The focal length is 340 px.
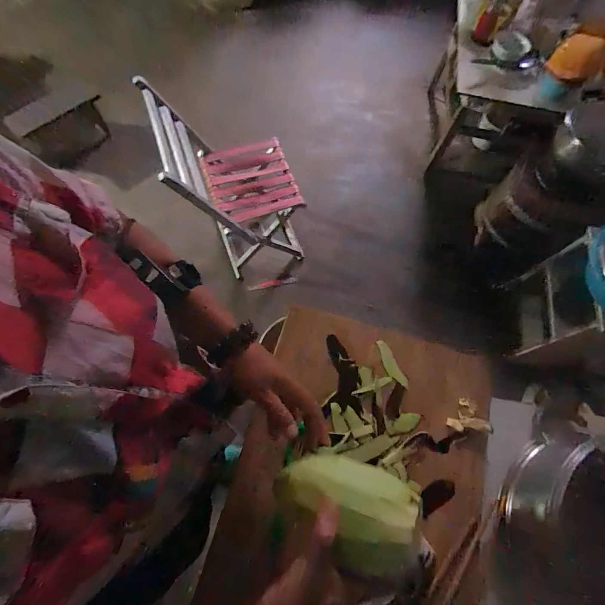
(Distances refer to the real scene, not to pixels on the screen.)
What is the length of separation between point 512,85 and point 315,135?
3.717 feet

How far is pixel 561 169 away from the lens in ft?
4.236

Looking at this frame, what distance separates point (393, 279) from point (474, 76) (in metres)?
0.915

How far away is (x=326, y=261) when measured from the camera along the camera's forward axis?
5.418ft

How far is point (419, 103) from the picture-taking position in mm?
1795

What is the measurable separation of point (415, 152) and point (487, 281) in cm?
81.2

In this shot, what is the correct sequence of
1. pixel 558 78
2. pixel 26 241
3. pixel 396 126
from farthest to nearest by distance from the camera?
pixel 396 126
pixel 558 78
pixel 26 241

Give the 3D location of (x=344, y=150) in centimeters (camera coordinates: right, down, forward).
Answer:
(26.2, -96.1, 213.1)

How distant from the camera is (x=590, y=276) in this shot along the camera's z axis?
112.6cm

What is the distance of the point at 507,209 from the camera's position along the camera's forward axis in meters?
1.486

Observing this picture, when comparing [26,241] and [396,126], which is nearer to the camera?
[26,241]

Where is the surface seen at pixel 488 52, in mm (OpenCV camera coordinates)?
(773, -1038, 1401)

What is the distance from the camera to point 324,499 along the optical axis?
0.344 meters

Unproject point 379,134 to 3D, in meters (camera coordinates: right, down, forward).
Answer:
(0.462, -1.003, 2.018)

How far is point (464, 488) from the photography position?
48.9 cm

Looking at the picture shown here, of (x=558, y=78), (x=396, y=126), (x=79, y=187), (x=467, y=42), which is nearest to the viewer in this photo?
(x=79, y=187)

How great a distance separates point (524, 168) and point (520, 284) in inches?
19.12

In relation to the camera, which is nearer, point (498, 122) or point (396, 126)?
point (498, 122)

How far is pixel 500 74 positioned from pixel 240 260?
1324 mm

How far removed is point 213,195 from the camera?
4.194 ft

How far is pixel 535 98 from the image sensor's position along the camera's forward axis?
4.417 ft

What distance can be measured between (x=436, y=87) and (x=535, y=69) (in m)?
0.519

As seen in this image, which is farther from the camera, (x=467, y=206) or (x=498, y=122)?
(x=467, y=206)
